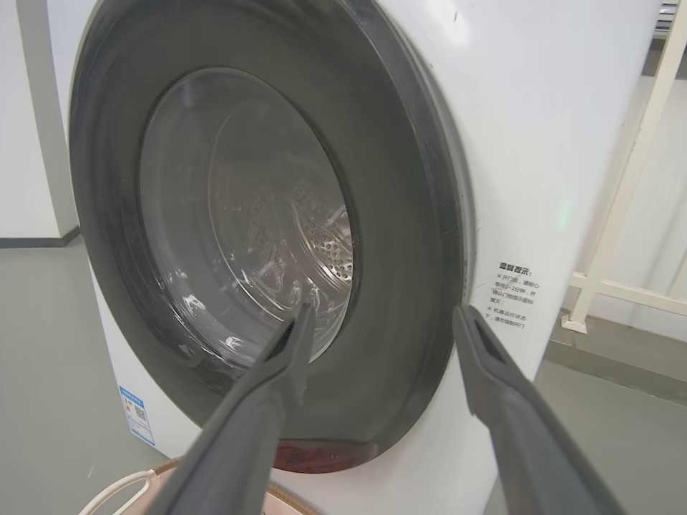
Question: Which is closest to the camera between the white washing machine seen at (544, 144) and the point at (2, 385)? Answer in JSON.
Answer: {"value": "white washing machine seen at (544, 144)"}

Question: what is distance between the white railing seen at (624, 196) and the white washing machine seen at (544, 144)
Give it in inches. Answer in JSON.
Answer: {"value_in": 32.7}

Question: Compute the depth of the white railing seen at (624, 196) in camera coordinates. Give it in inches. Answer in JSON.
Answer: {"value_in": 31.6}

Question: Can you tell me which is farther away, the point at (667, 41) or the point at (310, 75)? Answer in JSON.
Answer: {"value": "point at (667, 41)"}

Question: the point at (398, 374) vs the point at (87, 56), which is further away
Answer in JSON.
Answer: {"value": "point at (87, 56)"}

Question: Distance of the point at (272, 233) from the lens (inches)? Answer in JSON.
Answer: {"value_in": 14.8}

